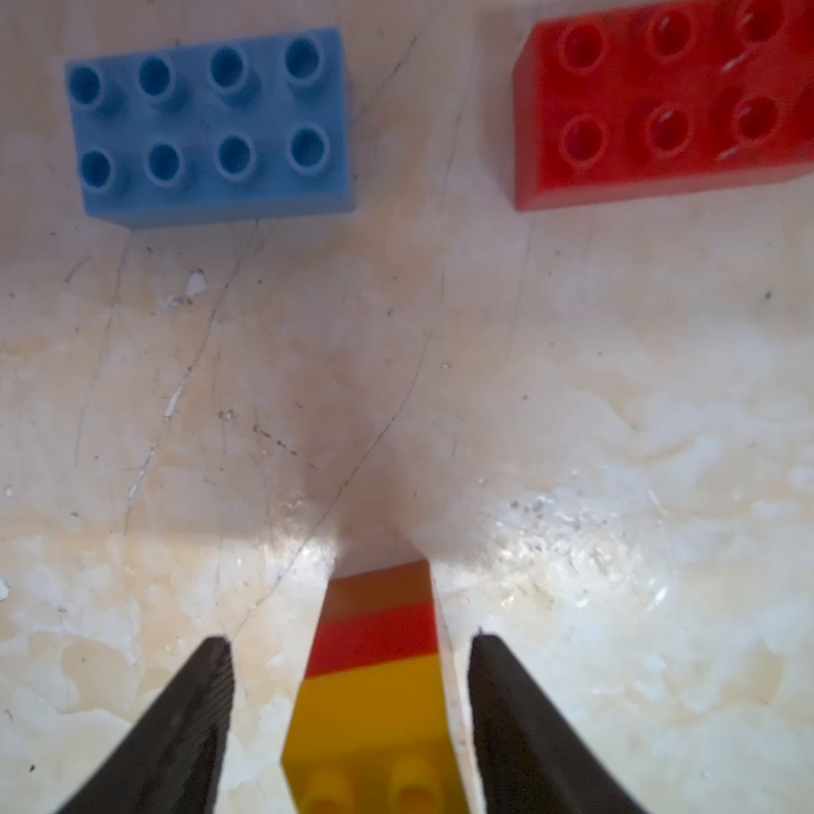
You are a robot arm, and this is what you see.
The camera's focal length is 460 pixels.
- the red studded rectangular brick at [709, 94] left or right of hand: Right.
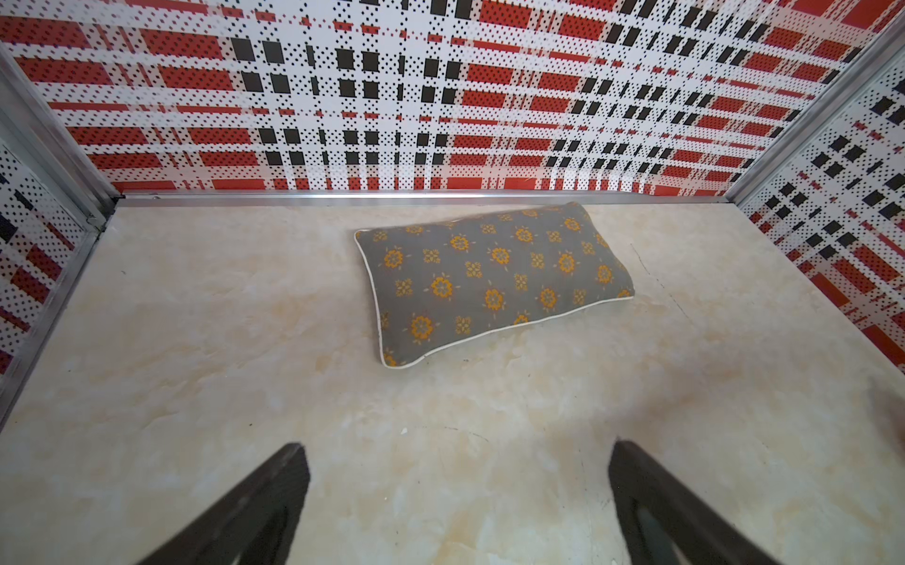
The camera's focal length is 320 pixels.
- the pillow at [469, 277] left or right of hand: Right.
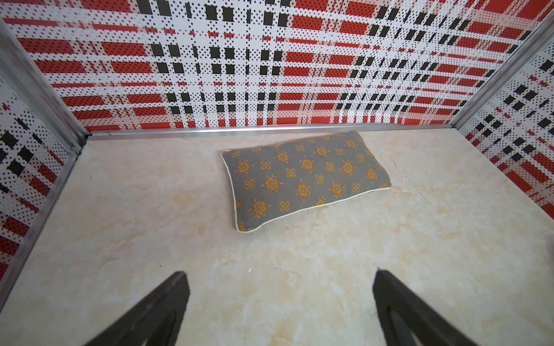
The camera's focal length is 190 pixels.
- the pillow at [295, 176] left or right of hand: Right.
